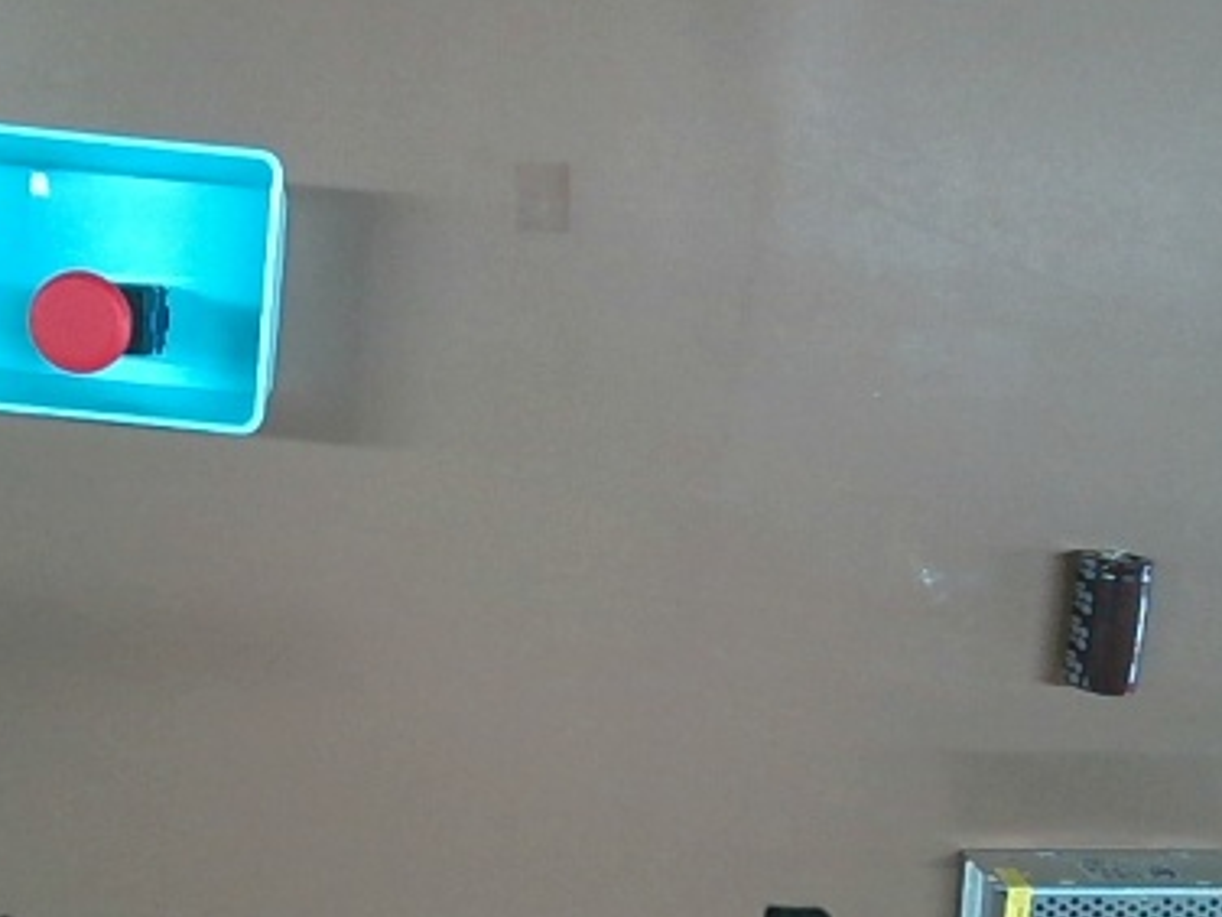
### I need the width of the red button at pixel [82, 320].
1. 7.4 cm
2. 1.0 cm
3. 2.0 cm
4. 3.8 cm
4

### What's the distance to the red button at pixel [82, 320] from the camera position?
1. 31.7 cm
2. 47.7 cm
2

